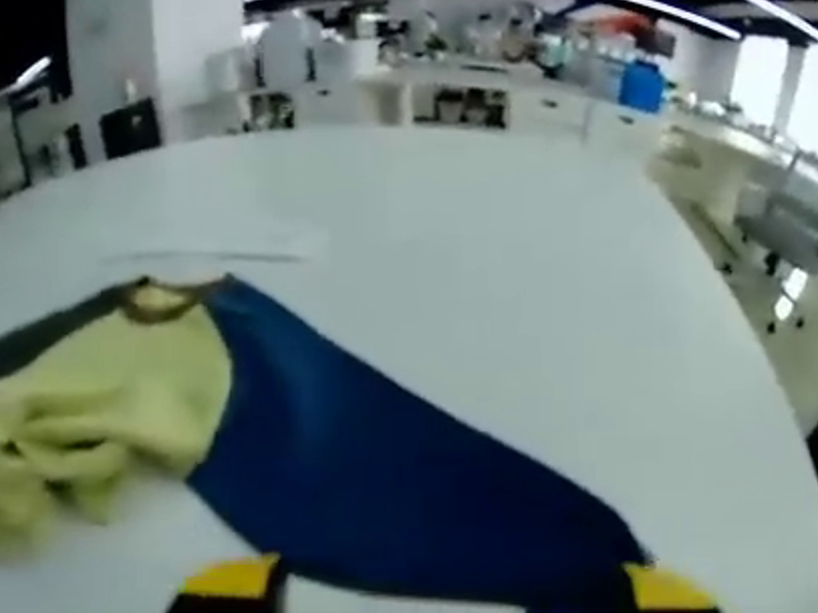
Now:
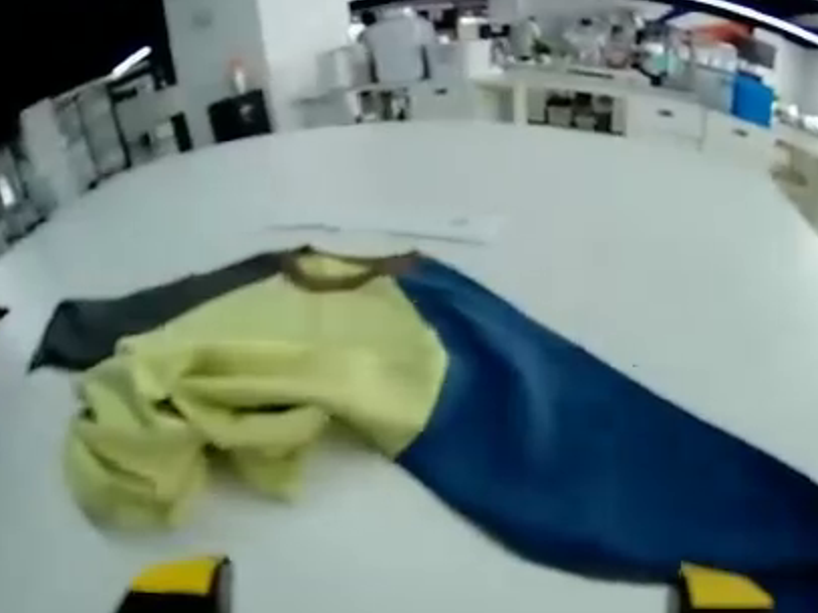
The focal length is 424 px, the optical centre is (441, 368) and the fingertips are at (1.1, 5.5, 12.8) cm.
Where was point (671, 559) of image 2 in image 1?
[430, 574]
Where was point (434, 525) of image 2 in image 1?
[213, 541]
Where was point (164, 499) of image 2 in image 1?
[18, 527]
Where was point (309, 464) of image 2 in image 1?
[123, 490]
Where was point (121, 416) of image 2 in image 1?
out of view
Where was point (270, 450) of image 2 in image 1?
[88, 481]
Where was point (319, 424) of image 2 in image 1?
[119, 456]
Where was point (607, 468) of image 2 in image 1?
[365, 484]
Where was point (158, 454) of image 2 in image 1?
[10, 489]
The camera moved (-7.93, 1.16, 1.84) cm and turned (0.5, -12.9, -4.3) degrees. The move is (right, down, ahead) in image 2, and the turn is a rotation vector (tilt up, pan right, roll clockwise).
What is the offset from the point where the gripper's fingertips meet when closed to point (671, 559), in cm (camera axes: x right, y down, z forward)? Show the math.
Match in image 1: (430, 574)
Lens distortion: too large to triangulate
Depth: about 15.8 cm
Right of the camera: about 10.5 cm
Down from the camera: about 8.7 cm
From the fingertips = (right, down, depth) - fingertips = (10.5, 8.7, 15.8) - (1.1, 5.5, 12.8) = (9.4, 3.2, 3.0) cm
Between the fingers? no
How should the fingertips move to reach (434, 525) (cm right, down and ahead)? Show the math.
Match in image 1: (213, 541)
Lens distortion: too large to triangulate
Depth: about 19.0 cm
Right of the camera: about -0.3 cm
Down from the camera: about 7.4 cm
From the fingertips = (right, down, depth) - fingertips = (-0.3, 7.4, 19.0) - (1.1, 5.5, 12.8) = (-1.4, 1.9, 6.2) cm
Between the fingers? no
